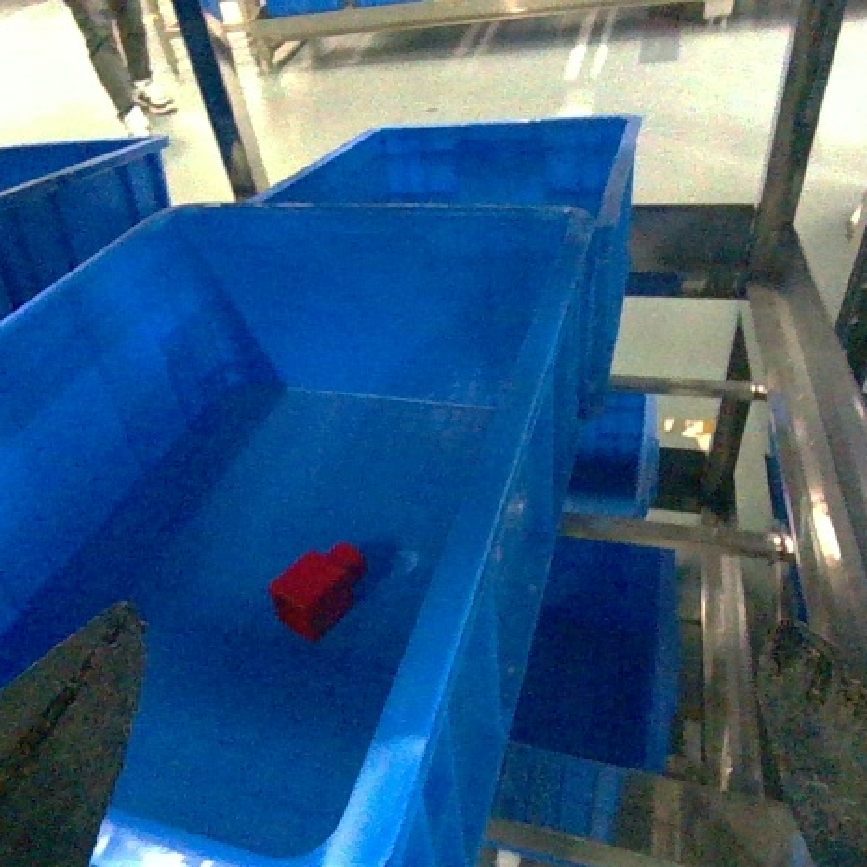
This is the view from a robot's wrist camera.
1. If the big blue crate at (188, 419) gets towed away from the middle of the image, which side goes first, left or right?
left
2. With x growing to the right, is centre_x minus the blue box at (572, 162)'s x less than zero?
yes
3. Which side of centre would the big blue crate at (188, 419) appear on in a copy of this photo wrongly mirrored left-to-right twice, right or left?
left
